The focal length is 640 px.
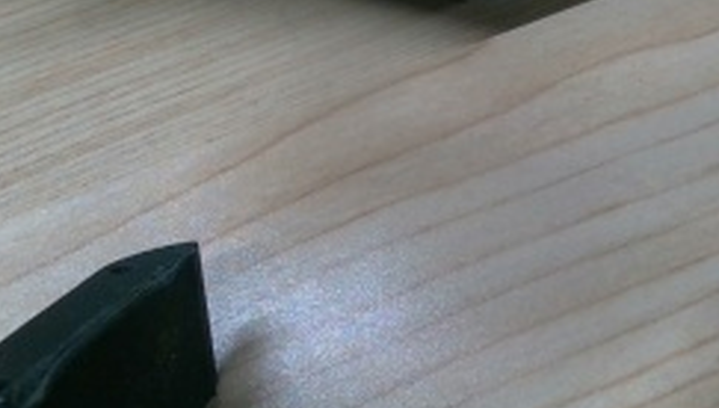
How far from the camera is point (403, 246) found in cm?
11.5

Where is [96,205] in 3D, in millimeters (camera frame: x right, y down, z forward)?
(-48, 0, 127)

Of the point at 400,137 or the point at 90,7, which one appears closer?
the point at 400,137

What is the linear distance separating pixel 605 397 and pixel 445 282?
32 millimetres

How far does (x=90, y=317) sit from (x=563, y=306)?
7.1 centimetres

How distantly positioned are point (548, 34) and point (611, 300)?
0.201ft

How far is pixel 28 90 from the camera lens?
0.14 metres

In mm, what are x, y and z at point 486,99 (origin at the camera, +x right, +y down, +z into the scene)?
(26, -21, 128)

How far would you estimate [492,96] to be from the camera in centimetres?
12.9

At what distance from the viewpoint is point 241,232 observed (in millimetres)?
121

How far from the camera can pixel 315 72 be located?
0.14 m

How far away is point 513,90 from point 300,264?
55mm

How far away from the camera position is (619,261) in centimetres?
10.8

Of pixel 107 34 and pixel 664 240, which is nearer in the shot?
pixel 664 240

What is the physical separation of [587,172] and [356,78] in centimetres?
5.1

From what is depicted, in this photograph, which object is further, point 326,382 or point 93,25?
point 93,25

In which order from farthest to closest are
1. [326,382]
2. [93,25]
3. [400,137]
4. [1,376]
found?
[93,25]
[400,137]
[326,382]
[1,376]

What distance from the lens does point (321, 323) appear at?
0.359 ft

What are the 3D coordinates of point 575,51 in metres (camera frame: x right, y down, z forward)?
(0.046, -0.032, 0.132)

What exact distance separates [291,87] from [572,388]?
8.1cm

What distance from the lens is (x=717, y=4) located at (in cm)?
13.4

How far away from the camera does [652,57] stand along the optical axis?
12.9 centimetres

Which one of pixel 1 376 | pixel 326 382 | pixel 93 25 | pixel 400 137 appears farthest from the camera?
pixel 93 25
